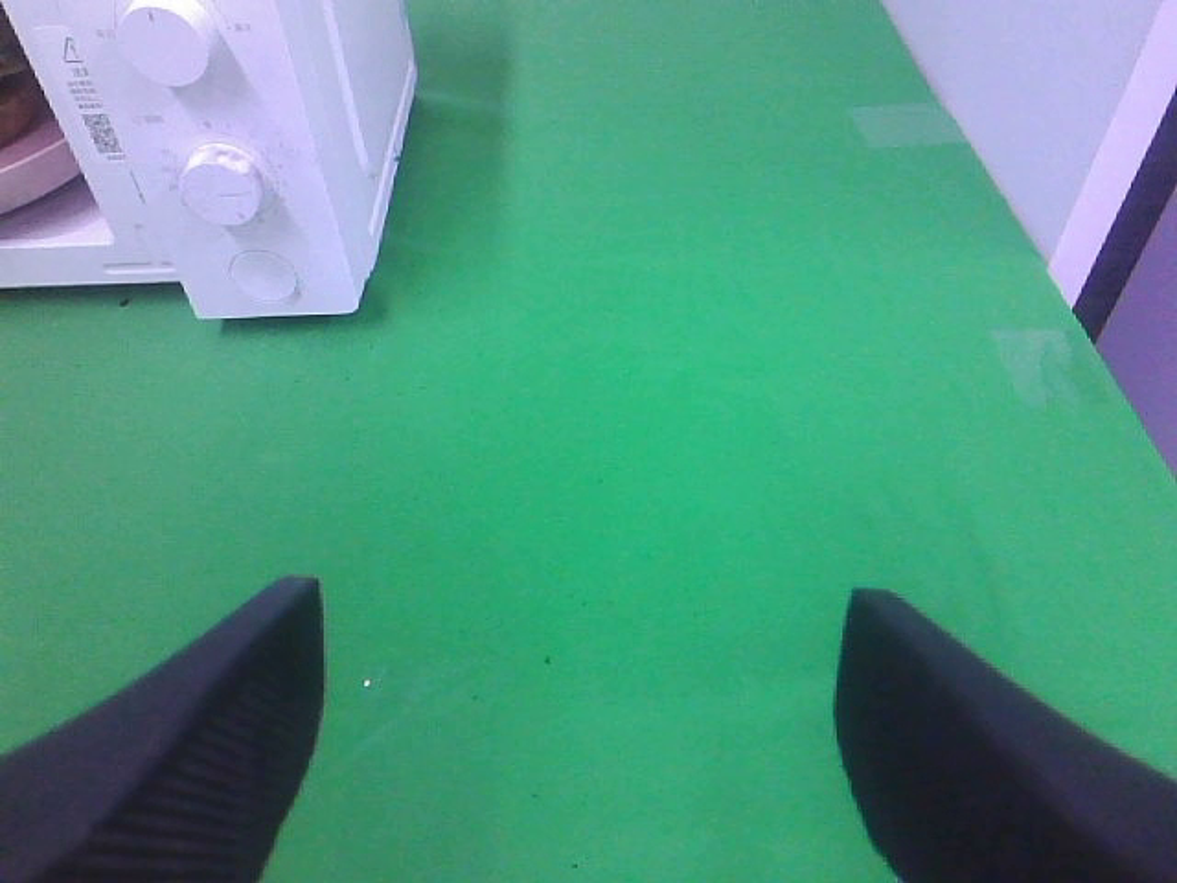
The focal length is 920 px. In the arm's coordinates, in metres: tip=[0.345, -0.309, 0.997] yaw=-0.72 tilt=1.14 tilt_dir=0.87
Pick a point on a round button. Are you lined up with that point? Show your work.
Round button: at (166, 37)
Where the gripper would land if lowered straight down: below the picture
Offset right in the picture ≈ -0.174 m
Offset up in the picture ≈ 0.324 m
Picture right, in the arm's axes = (cos(yaw), sin(yaw)) = (cos(-0.72), sin(-0.72)) = (0.752, -0.659)
Picture up, in the arm's axes = (-sin(yaw), cos(yaw)) = (0.659, 0.752)
Move = offset right × picture right + offset up × picture up = -0.174 × (0.752, -0.659) + 0.324 × (0.659, 0.752) = (0.083, 0.358) m
New position = tip + move = (0.345, -0.309) + (0.083, 0.358) = (0.428, 0.049) m
Distance to move = √(0.083² + 0.358²) = 0.367 m
Lined up (within 0.02 m)? 0.367 ≥ 0.02, so no
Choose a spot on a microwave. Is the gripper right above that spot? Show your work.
Microwave: at (206, 146)
Where the gripper would land if lowered straight down: below the picture
Offset right in the picture ≈ -0.179 m
Offset up in the picture ≈ 0.338 m
Picture right, in the arm's axes = (cos(yaw), sin(yaw)) = (cos(-0.72), sin(-0.72)) = (0.752, -0.659)
Picture up, in the arm's axes = (-sin(yaw), cos(yaw)) = (0.659, 0.752)
Move = offset right × picture right + offset up × picture up = -0.179 × (0.752, -0.659) + 0.338 × (0.659, 0.752) = (0.088, 0.372) m
New position = tip + move = (0.345, -0.309) + (0.088, 0.372) = (0.433, 0.063) m
Distance to move = √(0.088² + 0.372²) = 0.382 m
Lined up (within 0.02 m)? 0.382 ≥ 0.02, so no
